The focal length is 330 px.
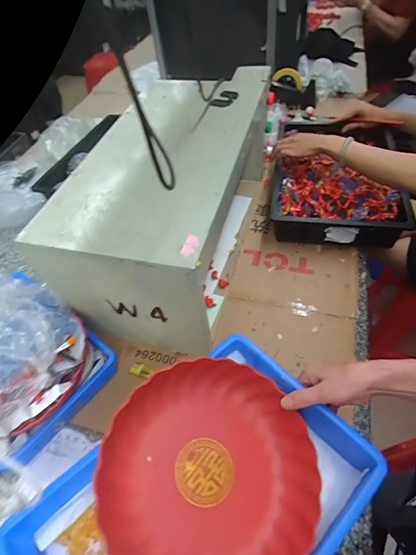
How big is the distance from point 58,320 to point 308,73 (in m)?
1.28

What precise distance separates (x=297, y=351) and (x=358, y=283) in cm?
23.0

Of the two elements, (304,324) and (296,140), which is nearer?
(304,324)

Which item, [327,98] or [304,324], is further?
[327,98]

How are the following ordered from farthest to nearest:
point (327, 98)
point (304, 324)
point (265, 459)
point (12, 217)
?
point (327, 98) > point (12, 217) > point (304, 324) > point (265, 459)

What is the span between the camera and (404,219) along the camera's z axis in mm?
729

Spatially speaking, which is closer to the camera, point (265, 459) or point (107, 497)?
point (107, 497)

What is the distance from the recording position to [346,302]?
27.91 inches

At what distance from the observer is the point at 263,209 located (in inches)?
36.02

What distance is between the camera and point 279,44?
3.815 feet

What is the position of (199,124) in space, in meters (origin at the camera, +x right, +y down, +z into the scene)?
(-0.017, -0.317, 0.688)

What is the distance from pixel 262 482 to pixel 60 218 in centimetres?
48.1

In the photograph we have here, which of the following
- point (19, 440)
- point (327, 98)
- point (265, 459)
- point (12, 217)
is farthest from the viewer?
point (327, 98)

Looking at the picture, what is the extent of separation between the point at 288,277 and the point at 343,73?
984 millimetres

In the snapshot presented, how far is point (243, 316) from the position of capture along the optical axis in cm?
71.1

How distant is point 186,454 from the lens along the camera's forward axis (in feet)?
1.33

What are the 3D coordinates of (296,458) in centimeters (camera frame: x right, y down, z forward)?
(11.1, 22.7, 41.8)

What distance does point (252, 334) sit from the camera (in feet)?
2.25

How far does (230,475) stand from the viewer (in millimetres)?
408

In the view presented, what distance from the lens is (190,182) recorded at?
1.836 ft

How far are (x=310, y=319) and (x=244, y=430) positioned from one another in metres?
0.32

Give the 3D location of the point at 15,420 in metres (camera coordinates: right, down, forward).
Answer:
(-0.301, 0.224, 0.518)

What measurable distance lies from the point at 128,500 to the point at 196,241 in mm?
321
